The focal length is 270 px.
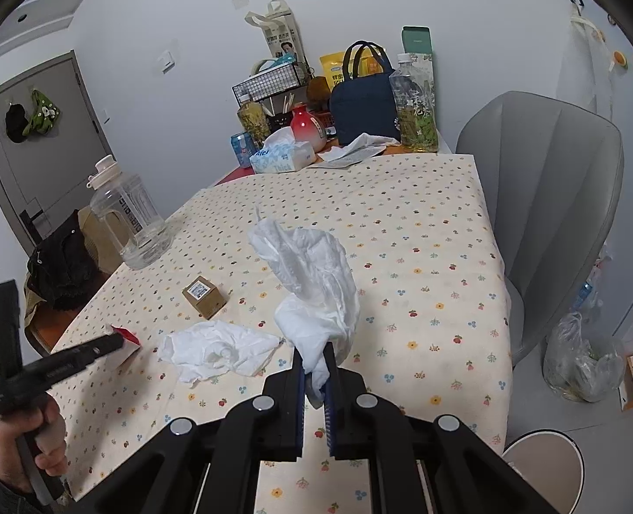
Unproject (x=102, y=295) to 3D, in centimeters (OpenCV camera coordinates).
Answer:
(-43.4, 6.7, 41.2)

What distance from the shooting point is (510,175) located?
501 mm

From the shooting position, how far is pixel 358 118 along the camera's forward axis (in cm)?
59.9

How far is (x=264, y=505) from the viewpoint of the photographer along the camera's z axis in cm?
11.5

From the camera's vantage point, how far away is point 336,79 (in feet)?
2.274

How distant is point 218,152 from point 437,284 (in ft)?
4.001

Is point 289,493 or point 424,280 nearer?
point 289,493

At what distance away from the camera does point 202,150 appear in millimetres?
1181

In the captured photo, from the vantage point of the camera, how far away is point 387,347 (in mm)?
198

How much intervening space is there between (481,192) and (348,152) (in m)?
0.332

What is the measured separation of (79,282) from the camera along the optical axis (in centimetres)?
54.0

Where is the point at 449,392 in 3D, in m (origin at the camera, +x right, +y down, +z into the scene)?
(0.095, 0.092, 0.153)

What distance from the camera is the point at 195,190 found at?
1.345 m

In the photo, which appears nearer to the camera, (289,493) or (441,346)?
(289,493)

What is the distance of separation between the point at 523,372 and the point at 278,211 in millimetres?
847

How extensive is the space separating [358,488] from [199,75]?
1.381 metres

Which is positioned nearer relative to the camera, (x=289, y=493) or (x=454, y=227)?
(x=289, y=493)
